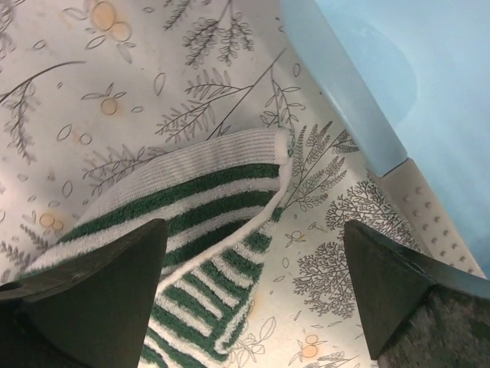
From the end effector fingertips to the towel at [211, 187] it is 4.4 cm.
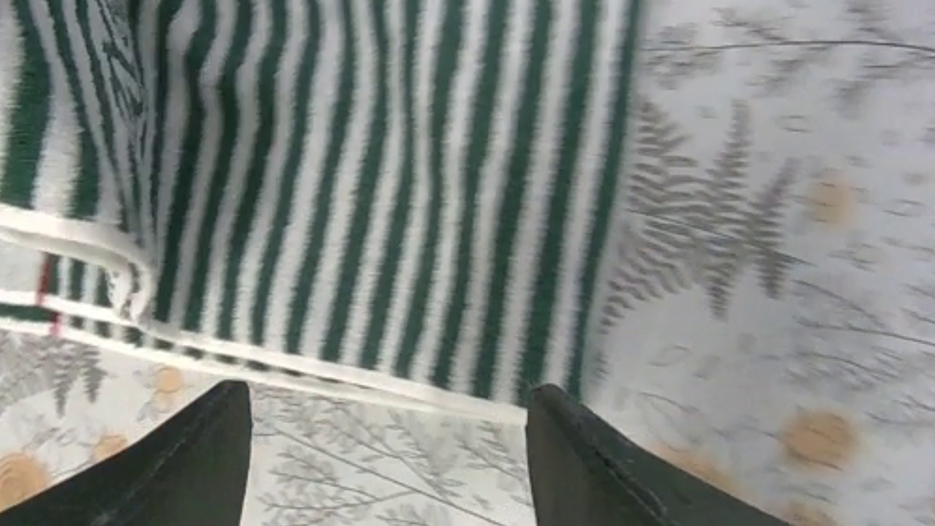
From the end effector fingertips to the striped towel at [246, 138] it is 22.6 cm.
